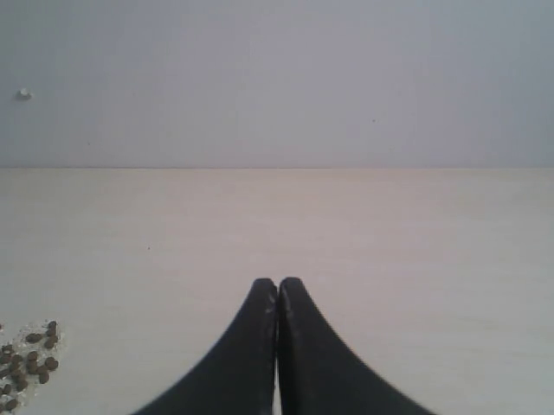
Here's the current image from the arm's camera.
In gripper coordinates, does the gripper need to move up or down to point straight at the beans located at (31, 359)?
It's down in the gripper's frame.
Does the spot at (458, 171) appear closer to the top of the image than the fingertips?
Yes.
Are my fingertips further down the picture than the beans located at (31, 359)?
No.
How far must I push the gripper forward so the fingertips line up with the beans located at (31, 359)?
About 7.4 in along the axis.
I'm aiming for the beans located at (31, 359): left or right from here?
Left, I think.
